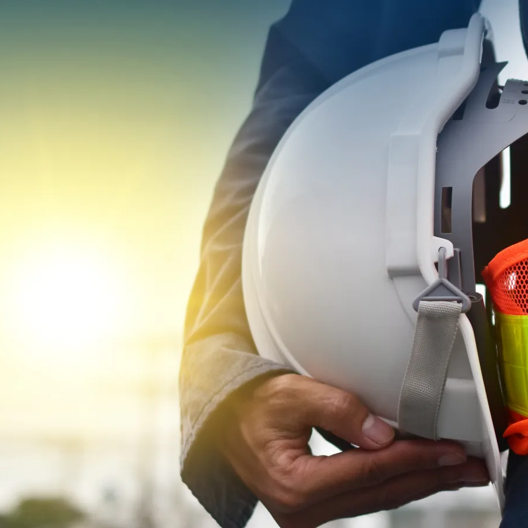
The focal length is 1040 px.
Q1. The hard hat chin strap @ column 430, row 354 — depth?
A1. 57 cm

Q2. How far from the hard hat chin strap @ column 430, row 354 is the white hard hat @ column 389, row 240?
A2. 7 cm

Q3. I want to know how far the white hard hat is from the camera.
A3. 58 cm

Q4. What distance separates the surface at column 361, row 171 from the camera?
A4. 62 cm

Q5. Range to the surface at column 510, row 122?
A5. 60 cm

